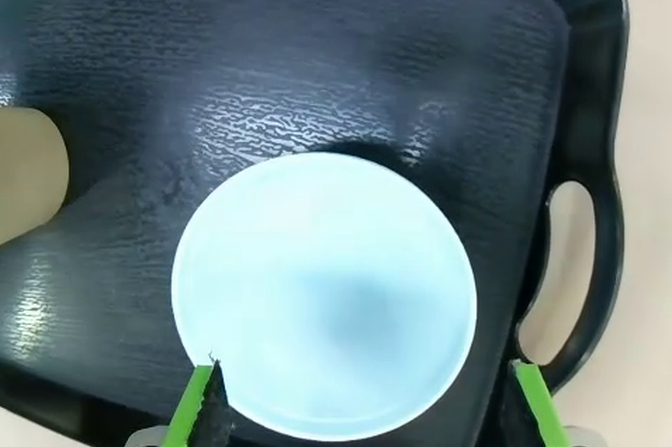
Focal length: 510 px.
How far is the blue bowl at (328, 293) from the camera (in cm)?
18.8
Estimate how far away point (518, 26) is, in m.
0.205
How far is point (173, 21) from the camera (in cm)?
21.7
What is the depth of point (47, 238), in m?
0.250
